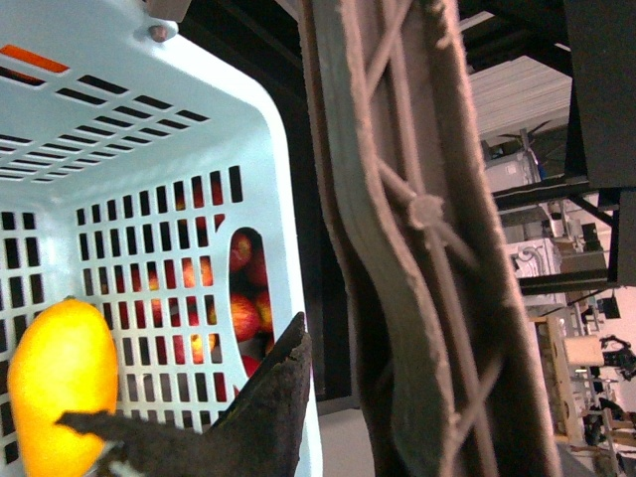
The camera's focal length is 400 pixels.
Along the camera's viewing axis, the spot at pixel <46, 89> is 16.3 cm out.
The distance from the camera to the spot at pixel <20, 129> is 18.9 cm.
Measured in 3D, the distance from the spot at pixel <20, 129> to the spot at pixel <56, 25> is 9.0 cm.
Seen from the camera, of the spot at pixel <56, 25> and the spot at pixel <122, 203> the further one is the spot at pixel <122, 203>.
The spot at pixel <272, 122> sits 22.9 cm from the camera.
The camera's distance to the spot at pixel <183, 206> comes out to 28.1 cm.
The direct distance between the spot at pixel <122, 203> and the spot at pixel <46, 89> works out to 12.5 cm.
The spot at pixel <156, 66> appears at a camera distance of 15.8 cm.
